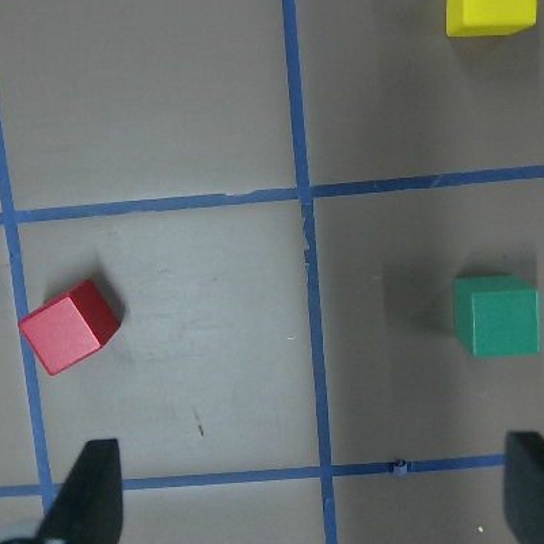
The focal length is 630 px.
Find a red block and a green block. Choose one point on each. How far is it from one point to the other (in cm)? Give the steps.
Red block: pixel (75, 323), depth ≈ 47.2 cm
Green block: pixel (497, 305), depth ≈ 45.8 cm
Offset across the image ≈ 31.2 cm
Depth offset = 47.2 − 45.8 = 1.4 cm
Straight-line distance = √(offset across the image² + depth offset²) = √(31.2² + 1.4²) = 31.2 cm
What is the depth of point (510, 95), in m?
0.481
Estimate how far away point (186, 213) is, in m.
0.502
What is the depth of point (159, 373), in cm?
52.4
